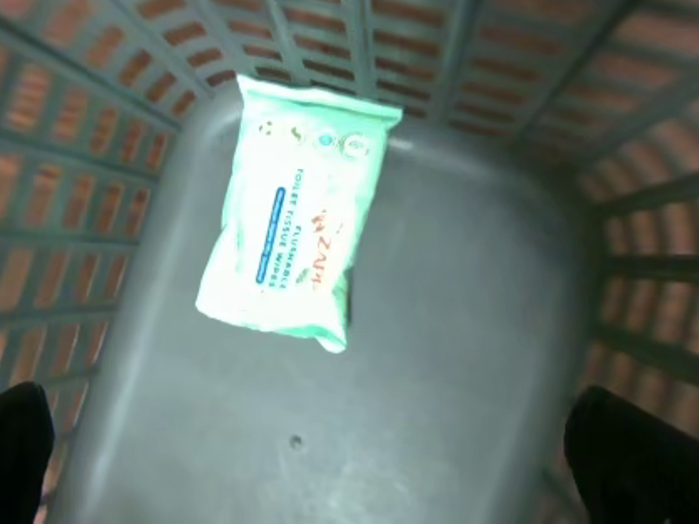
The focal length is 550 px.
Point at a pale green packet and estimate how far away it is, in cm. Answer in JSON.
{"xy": [313, 131], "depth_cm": 26.8}
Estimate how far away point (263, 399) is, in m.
0.29
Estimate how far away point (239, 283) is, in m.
0.27
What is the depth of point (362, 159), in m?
0.27
